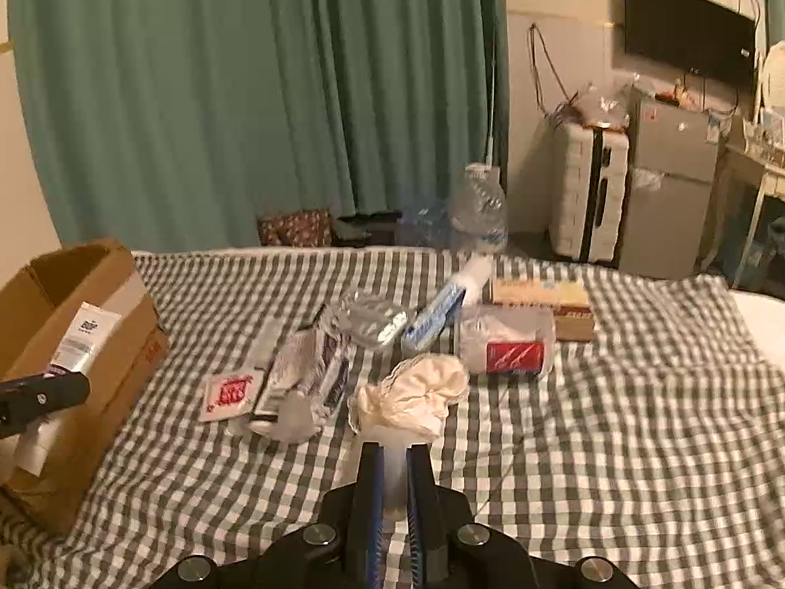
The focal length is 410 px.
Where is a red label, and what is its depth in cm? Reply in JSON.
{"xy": [504, 356], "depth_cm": 32.9}
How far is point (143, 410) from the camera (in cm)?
37.0
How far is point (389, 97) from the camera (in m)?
1.739
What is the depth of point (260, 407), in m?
0.334
